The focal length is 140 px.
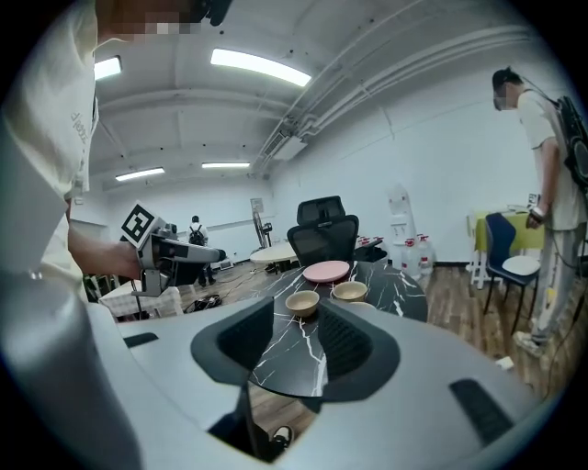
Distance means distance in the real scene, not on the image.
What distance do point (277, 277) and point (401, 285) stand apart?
2.128 feet

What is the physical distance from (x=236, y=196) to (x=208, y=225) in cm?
137.4

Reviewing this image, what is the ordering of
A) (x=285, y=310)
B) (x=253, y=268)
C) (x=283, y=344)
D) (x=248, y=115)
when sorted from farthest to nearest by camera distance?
(x=253, y=268) > (x=248, y=115) > (x=285, y=310) > (x=283, y=344)

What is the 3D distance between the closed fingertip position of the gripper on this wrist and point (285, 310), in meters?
0.438

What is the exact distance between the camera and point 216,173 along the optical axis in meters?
4.038

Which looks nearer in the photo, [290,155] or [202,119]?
[202,119]

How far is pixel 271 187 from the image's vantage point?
524.9 centimetres

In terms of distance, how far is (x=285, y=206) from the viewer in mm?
4614

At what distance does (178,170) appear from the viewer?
3279 mm

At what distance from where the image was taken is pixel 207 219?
4.092 meters

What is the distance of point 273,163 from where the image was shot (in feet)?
14.680

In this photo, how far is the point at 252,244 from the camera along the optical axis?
489.1cm

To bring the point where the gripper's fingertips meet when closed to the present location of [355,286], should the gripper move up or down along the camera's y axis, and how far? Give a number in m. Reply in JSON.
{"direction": "down", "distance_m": 0.147}

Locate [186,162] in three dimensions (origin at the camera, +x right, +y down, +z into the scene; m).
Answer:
(-3.059, -2.008, 3.081)

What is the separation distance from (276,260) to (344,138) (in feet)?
8.773

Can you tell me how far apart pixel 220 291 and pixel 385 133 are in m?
4.147

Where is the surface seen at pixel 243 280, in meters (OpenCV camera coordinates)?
(-1.177, 1.082, 2.978)

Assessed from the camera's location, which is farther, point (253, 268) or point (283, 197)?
point (283, 197)

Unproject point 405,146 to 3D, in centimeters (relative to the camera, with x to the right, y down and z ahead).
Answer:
(164.1, -129.6, 155.0)

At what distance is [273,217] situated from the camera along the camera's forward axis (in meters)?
5.317

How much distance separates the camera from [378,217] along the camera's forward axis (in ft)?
7.155

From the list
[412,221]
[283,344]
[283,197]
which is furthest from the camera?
[283,197]

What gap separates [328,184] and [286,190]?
5.940 ft

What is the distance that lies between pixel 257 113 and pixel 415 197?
3142mm

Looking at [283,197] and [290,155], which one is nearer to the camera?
[290,155]

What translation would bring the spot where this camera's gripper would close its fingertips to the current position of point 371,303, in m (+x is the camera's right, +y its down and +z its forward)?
(0.258, 0.179, 0.291)

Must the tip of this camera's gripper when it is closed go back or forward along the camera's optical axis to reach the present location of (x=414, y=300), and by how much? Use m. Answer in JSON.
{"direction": "forward", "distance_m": 0.225}
